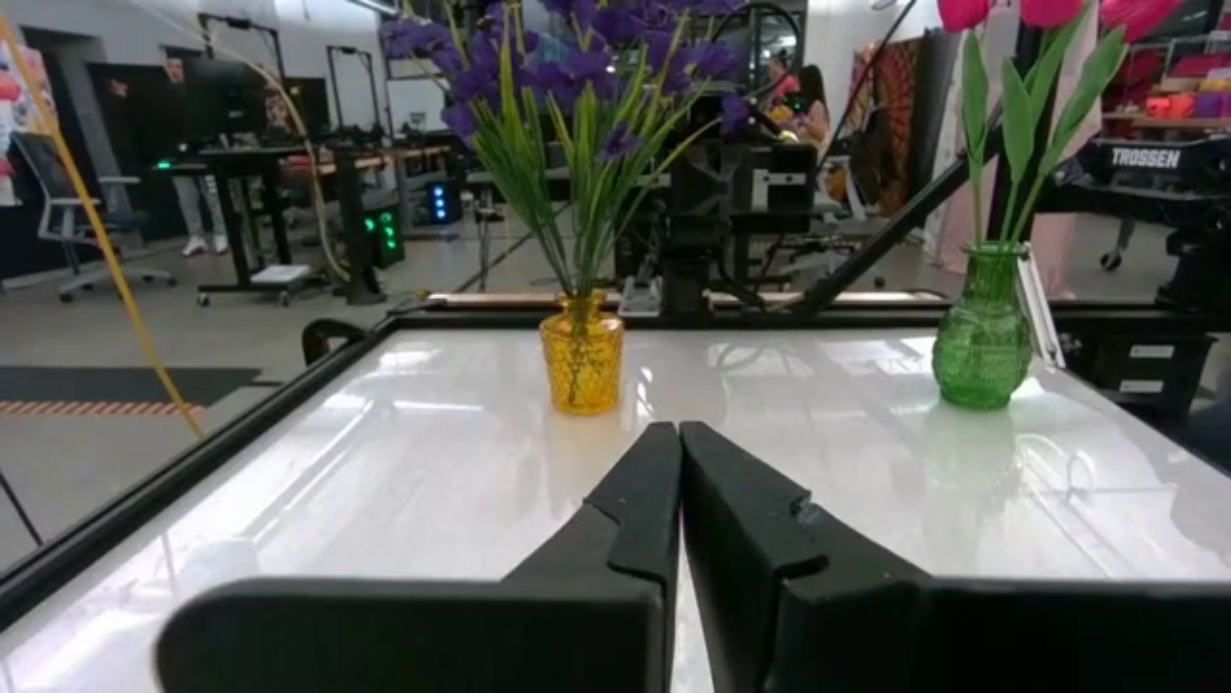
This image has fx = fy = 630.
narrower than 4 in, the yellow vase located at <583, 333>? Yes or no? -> yes
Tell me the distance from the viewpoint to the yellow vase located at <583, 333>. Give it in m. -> 0.524
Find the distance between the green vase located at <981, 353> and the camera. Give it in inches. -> 19.9
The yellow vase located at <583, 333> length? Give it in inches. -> 3.9
